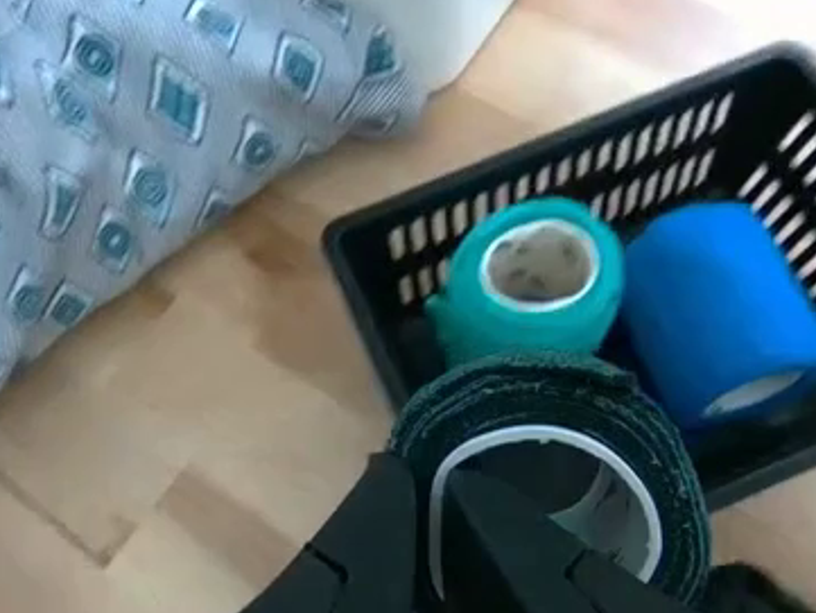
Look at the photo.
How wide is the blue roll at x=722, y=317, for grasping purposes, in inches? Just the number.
1.9
